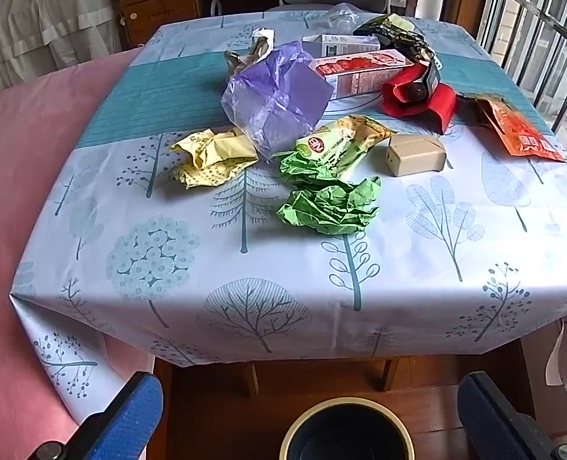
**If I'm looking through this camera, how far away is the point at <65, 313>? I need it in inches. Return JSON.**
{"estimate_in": 11.8}

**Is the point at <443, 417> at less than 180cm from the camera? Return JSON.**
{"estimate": true}

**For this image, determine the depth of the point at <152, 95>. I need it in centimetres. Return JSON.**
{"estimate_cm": 47.5}

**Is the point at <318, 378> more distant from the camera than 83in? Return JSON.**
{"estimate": false}

